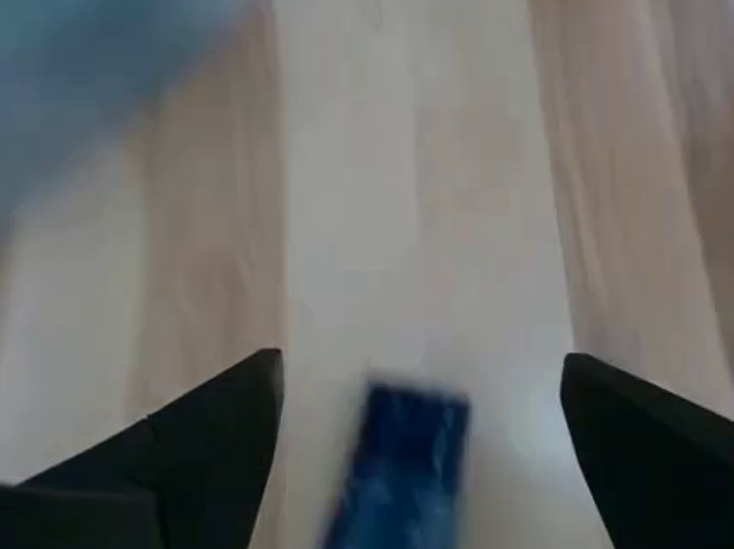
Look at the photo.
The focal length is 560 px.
- what correction lines the end effector up with the small flat dark navy tube seen at <405, 467>? horizontal and vertical
(Unit: inches) Answer in JSON. Positive means right and up.
- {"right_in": -0.1, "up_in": -1.4}
- Measured only along the gripper's pointing direction, how far away from the fingertips is the small flat dark navy tube seen at <405, 467>? (Unit: inches) Answer in JSON.
- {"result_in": 0.7}
